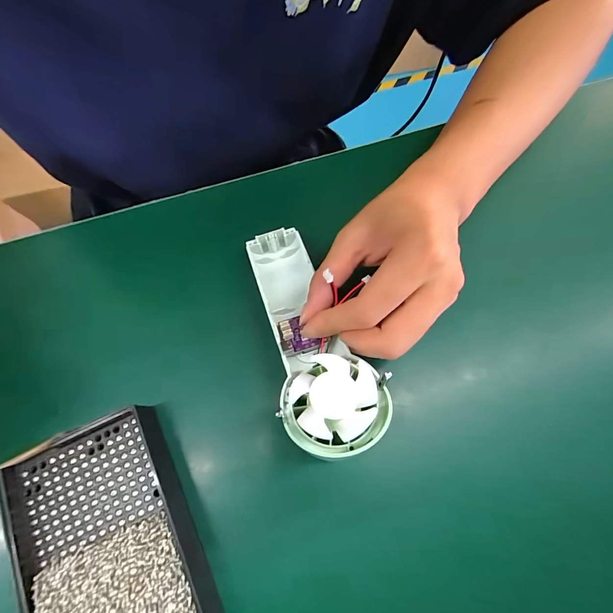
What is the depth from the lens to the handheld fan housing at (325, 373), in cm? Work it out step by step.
Edges: (292, 227), (336, 460)
Physical size across the line of sight ≈ 16.1 cm
Size in the image = √((336 - 292)² + (460 - 227)²) = 237 px
Focal length ≈ 300 px
Depth = focal length · physical size / size in the image = 300 · 16.1 / 237 = 20.4 cm
